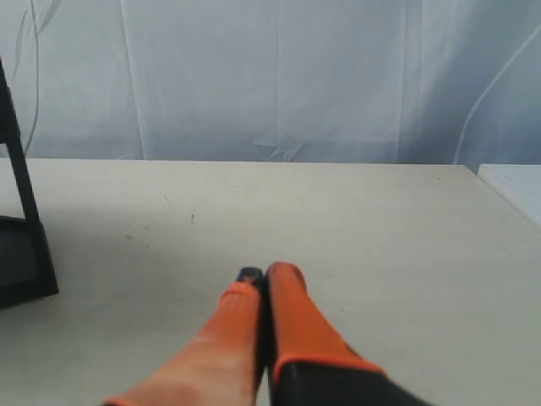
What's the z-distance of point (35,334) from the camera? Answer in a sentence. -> The picture puts point (35,334) at a depth of 363 mm.
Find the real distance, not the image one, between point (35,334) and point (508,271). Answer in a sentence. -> Between point (35,334) and point (508,271), the distance is 471 mm.
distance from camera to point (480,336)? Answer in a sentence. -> From the lens, point (480,336) is about 372 mm away.
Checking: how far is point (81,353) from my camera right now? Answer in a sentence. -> The depth of point (81,353) is 346 mm.
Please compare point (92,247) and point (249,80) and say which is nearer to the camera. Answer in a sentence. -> Between point (92,247) and point (249,80), the one closer to the camera is point (92,247).
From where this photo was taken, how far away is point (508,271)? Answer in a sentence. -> The distance from the camera to point (508,271) is 456 mm.
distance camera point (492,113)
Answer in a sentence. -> Relative to the camera, point (492,113) sits at a depth of 725 mm.
